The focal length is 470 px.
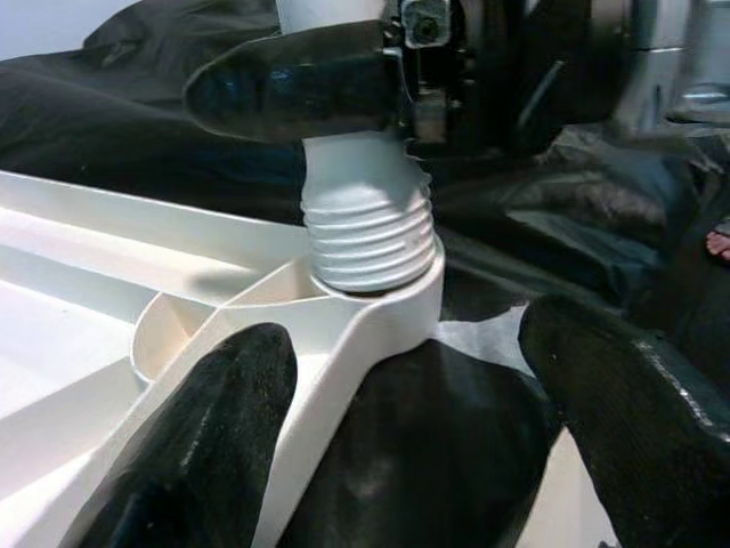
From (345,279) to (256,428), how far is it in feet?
0.32

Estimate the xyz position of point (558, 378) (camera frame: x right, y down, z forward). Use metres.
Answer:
(0.037, 0.020, 0.089)

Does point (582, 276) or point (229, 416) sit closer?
point (229, 416)

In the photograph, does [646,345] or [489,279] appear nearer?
[646,345]

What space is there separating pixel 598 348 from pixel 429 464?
0.10 metres

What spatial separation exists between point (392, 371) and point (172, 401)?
0.13m

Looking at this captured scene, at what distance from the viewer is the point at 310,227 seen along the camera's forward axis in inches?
6.90

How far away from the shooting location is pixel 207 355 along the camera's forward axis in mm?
81

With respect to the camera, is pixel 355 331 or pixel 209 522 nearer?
pixel 209 522

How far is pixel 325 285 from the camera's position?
0.18 metres

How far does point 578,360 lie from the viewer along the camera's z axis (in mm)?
82

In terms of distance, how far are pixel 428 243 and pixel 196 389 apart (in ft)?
0.39

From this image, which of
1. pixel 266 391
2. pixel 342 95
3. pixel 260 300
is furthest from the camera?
pixel 260 300

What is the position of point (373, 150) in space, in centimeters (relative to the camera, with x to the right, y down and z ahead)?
(0.2, -3.8, 14.5)

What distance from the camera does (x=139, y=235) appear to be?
0.888ft

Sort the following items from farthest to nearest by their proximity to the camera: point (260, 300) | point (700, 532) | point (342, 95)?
point (260, 300)
point (342, 95)
point (700, 532)

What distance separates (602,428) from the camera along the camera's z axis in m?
0.08

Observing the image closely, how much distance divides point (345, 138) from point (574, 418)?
0.10 metres

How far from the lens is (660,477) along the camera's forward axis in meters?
0.06

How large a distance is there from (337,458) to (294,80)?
0.13m

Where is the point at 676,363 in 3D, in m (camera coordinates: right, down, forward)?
(0.044, 0.013, 0.065)

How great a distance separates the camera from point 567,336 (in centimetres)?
8.4

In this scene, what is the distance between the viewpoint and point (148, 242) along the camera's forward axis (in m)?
0.27
